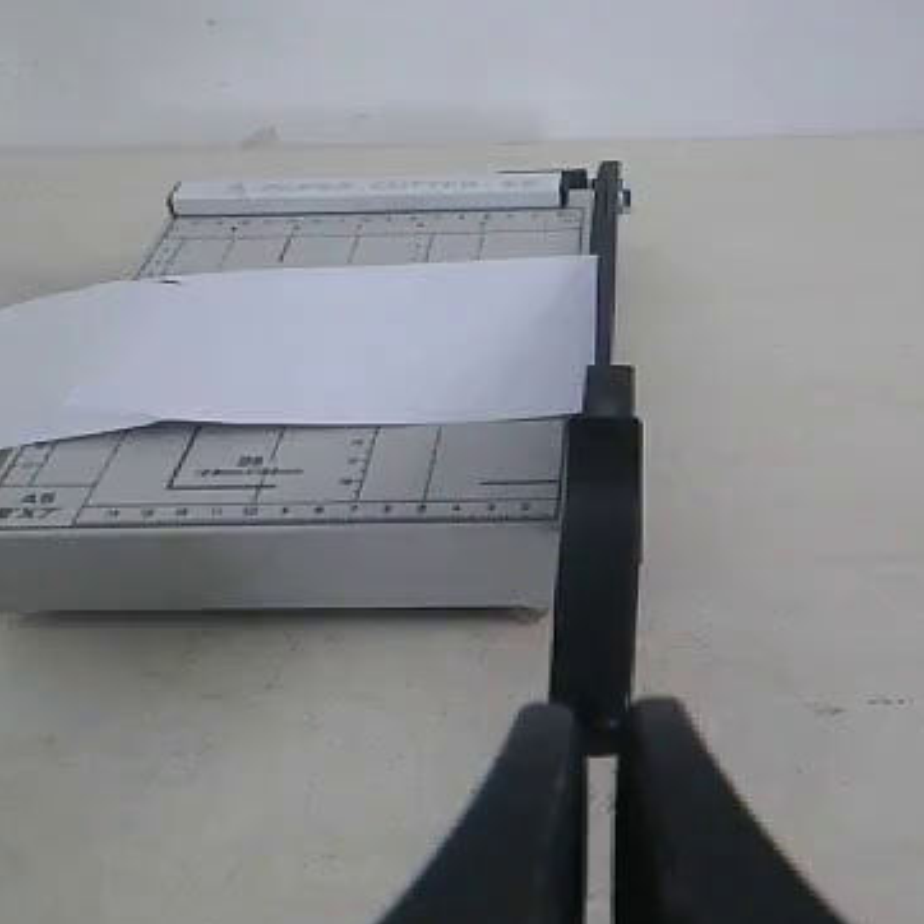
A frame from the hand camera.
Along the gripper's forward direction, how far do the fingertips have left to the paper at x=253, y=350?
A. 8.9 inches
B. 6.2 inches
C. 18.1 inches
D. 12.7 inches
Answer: D
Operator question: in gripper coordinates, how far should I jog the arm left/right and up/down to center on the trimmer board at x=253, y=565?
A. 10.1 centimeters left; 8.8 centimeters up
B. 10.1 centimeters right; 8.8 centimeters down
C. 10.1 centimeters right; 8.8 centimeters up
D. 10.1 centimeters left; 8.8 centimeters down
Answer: D
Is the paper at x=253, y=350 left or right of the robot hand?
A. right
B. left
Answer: B
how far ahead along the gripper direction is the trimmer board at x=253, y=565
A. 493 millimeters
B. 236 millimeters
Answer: B
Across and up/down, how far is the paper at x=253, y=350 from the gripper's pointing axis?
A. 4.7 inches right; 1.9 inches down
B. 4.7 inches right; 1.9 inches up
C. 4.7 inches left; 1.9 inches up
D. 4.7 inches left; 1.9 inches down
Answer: D
